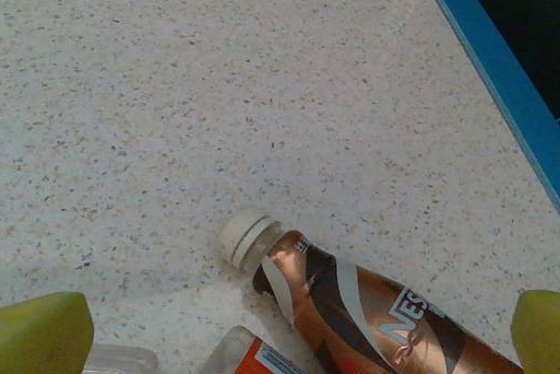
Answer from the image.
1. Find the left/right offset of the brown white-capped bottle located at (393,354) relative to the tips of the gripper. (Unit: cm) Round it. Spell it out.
Right by four centimetres.
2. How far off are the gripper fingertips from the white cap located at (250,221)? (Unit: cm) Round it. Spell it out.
Thirteen centimetres.
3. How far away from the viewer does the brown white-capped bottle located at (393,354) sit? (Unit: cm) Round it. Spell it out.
Eighteen centimetres.
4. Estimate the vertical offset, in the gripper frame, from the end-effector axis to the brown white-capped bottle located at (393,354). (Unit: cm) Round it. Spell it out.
Down by eight centimetres.
